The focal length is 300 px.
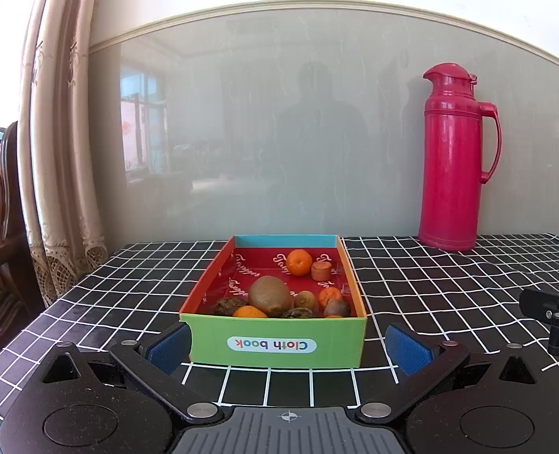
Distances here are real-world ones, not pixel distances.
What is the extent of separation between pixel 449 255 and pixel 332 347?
384mm

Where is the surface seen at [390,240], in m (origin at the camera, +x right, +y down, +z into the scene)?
(0.234, 0.027, 0.598)

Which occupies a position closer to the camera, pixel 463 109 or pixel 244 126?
pixel 463 109

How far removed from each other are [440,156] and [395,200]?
15.9 centimetres

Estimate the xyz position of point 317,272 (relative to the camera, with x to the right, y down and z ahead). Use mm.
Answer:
(56, 66, 427)

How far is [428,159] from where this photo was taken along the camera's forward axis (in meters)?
0.542

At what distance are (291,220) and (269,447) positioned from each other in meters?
0.625

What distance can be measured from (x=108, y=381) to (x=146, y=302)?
0.338 m

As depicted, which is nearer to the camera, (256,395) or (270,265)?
(256,395)

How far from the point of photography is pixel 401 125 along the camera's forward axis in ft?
1.947

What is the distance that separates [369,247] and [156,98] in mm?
588

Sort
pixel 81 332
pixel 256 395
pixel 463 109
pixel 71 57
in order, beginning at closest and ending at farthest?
pixel 256 395
pixel 81 332
pixel 463 109
pixel 71 57

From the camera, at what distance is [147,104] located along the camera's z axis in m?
0.620

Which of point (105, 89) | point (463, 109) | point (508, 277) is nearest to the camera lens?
point (508, 277)

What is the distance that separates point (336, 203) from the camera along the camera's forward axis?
0.650 meters

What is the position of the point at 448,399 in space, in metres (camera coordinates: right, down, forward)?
(0.042, 0.042, 0.055)

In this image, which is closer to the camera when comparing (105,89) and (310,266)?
(310,266)

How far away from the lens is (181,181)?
0.663m

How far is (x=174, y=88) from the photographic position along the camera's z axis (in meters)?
0.608

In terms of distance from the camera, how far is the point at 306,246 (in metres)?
0.466

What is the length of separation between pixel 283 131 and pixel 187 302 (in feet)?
1.508

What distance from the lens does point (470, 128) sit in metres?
0.464

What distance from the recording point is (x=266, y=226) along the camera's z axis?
0.675 m
